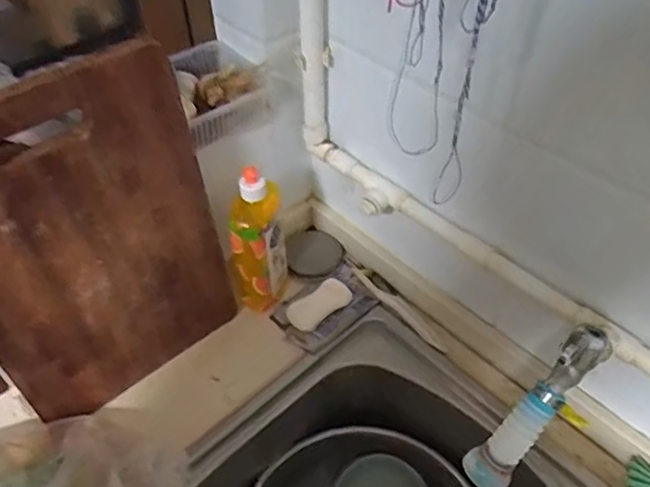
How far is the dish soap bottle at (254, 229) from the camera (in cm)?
71.7
